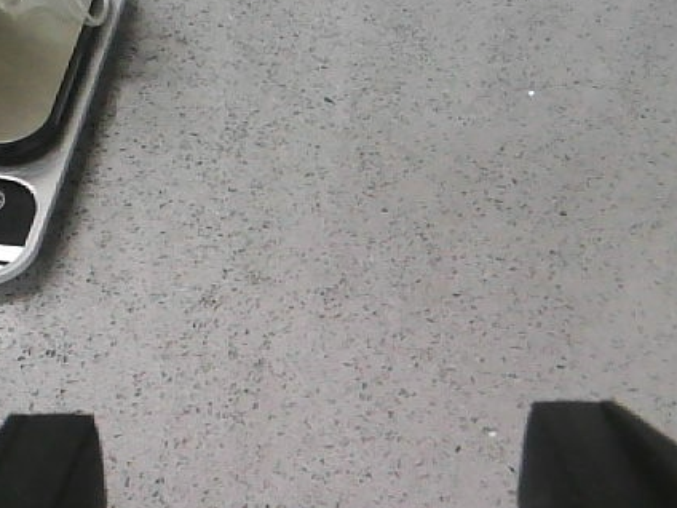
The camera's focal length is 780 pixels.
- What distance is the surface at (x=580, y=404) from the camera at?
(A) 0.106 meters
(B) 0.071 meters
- A
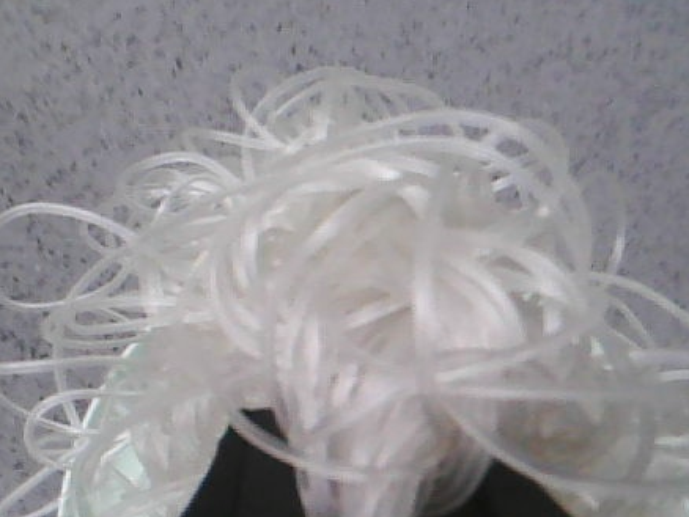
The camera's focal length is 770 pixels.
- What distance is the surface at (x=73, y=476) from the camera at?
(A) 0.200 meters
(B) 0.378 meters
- A
